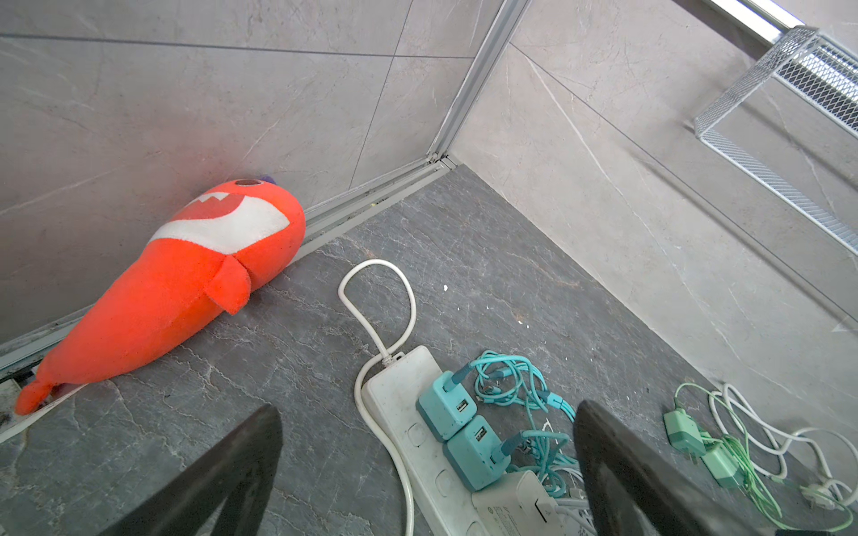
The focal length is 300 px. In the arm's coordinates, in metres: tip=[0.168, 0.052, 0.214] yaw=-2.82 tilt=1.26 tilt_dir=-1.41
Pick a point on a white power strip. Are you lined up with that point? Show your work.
White power strip: pixel (391, 391)
Going straight down, the gripper lands at: (304, 506)
Error right in the picture ≈ 0.052 m
Error up in the picture ≈ 0.077 m
Picture right, in the arm's axes = (cos(yaw), sin(yaw)) = (cos(-2.82), sin(-2.82)) = (-0.949, -0.316)
Picture up, in the arm's axes = (-sin(yaw), cos(yaw)) = (0.316, -0.949)
Move = error right × picture right + error up × picture up = 0.052 × (-0.949, -0.316) + 0.077 × (0.316, -0.949) = (-0.025, -0.090) m
Target = tip + move = (0.168, 0.052) + (-0.025, -0.090) = (0.143, -0.038) m
Length of the move = √((-0.025)² + (-0.090)²) = 0.093 m
Lined up (within 0.02 m)? 0.093 ≥ 0.02, so no
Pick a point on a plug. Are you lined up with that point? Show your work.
Plug: pixel (475, 451)
Going straight down, the gripper lands at: (304, 506)
Error right in the picture ≈ 0.110 m
Error up in the picture ≈ 0.029 m
Picture right, in the arm's axes = (cos(yaw), sin(yaw)) = (cos(-2.82), sin(-2.82)) = (-0.949, -0.316)
Picture up, in the arm's axes = (-sin(yaw), cos(yaw)) = (0.316, -0.949)
Move = error right × picture right + error up × picture up = 0.110 × (-0.949, -0.316) + 0.029 × (0.316, -0.949) = (-0.095, -0.062) m
Target = tip + move = (0.168, 0.052) + (-0.095, -0.062) = (0.073, -0.010) m
Length of the move = √((-0.095)² + (-0.062)²) = 0.113 m
Lined up (within 0.02 m)? 0.113 ≥ 0.02, so no
